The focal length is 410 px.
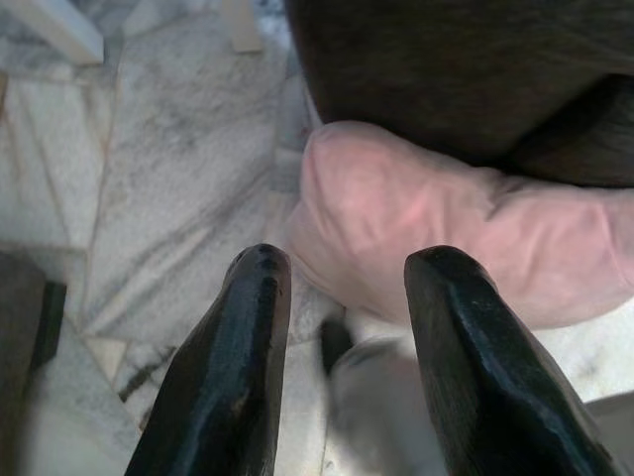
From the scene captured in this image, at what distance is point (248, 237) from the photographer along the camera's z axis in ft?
2.185

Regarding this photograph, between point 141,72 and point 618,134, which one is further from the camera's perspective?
point 141,72

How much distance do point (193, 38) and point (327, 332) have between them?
0.562m

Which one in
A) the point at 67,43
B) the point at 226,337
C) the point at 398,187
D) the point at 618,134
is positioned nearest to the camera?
the point at 226,337

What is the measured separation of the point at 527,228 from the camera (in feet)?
1.185

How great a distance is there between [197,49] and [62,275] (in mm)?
455

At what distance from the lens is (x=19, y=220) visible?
0.691m

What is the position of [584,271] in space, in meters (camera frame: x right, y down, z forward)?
(0.242, 0.033, 0.362)

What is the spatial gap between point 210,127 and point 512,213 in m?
0.515

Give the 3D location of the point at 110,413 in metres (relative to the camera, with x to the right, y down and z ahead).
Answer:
(-0.338, 0.289, 0.643)

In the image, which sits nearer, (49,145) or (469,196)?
(469,196)

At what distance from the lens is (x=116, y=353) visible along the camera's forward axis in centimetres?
65.4

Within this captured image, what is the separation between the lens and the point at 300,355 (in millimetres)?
636

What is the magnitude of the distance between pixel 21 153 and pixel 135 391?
0.463 m

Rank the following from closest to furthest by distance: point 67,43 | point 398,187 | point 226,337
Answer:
point 226,337, point 398,187, point 67,43

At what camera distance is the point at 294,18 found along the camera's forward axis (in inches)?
9.42

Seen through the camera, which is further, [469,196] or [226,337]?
[469,196]

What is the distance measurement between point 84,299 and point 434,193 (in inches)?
23.63

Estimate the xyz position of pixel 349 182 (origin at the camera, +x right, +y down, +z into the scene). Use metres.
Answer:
(0.027, -0.046, 0.357)

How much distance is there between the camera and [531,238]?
36.0 centimetres

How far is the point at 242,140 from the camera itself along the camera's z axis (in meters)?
0.685

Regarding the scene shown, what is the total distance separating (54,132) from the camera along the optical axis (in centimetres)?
70.6

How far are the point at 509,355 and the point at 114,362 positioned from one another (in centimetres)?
72.1
